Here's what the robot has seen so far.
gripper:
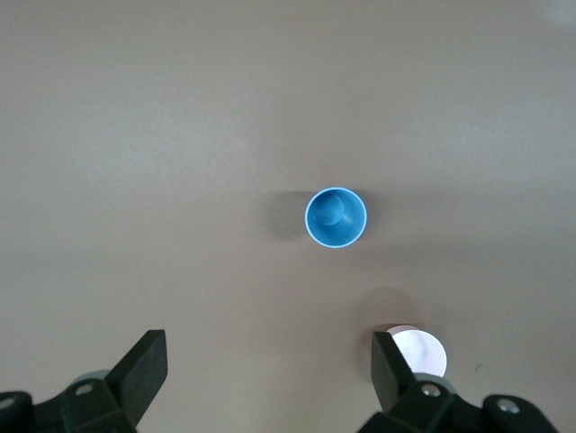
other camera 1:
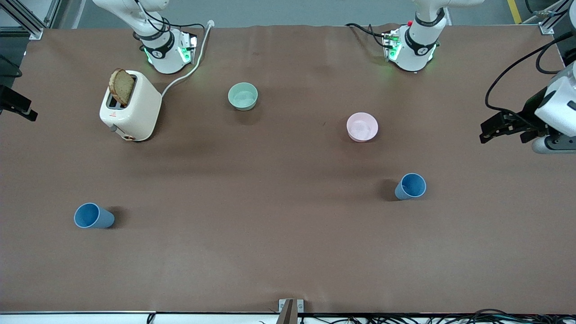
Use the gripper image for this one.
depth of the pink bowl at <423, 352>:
59.6 cm
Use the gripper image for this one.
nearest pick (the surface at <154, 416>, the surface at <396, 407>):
the surface at <396, 407>
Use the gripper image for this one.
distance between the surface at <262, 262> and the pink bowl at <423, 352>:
31.7 cm
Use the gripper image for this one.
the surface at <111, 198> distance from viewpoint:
57.7 cm
